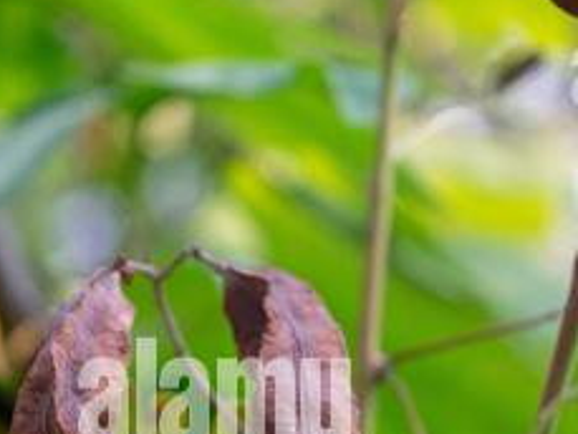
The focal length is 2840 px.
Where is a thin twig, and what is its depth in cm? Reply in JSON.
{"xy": [470, 339], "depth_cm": 42.9}
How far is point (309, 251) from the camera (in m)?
0.63
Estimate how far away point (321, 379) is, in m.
0.34
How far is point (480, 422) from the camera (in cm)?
61.4
